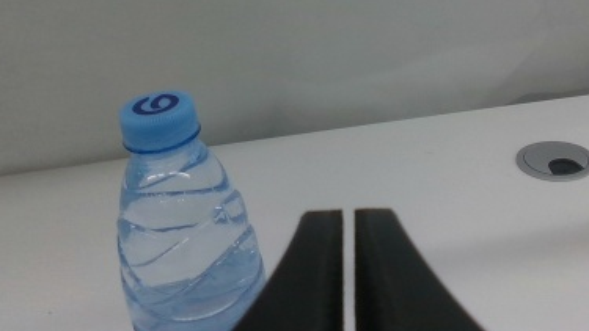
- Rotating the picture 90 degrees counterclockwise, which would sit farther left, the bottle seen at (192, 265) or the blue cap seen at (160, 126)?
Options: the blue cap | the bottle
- the blue cap
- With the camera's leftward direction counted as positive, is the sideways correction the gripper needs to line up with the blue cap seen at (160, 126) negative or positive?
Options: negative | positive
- positive
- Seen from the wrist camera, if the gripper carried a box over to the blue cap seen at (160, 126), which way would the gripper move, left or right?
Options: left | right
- left
